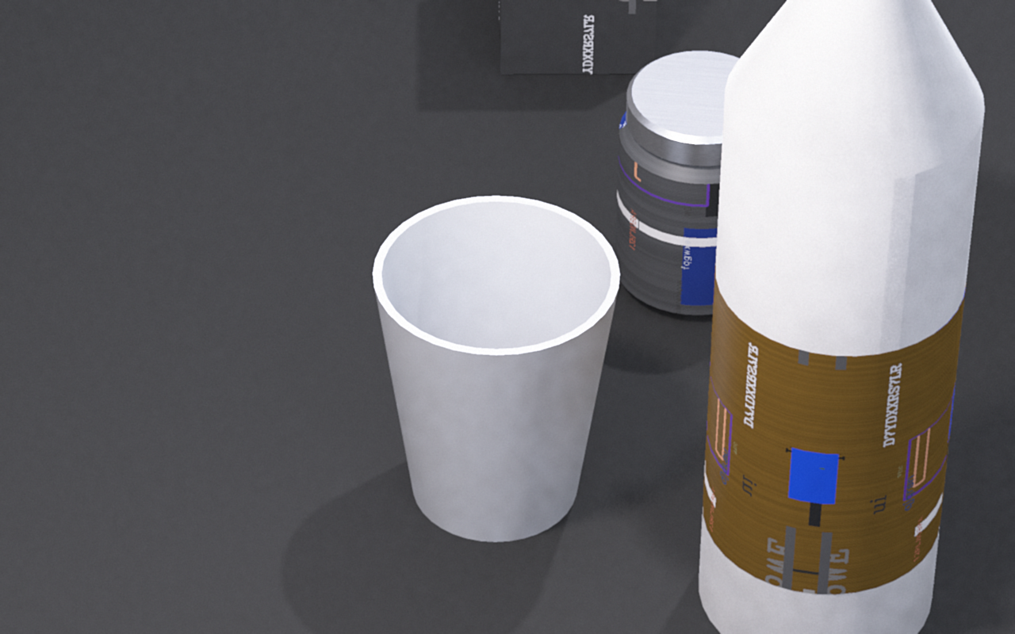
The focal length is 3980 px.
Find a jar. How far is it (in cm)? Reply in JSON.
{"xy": [672, 181], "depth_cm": 157.0}
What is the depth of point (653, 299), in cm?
161.4
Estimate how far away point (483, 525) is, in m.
1.513
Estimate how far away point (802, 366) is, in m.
1.375
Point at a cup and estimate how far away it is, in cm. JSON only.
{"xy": [489, 404], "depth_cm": 146.0}
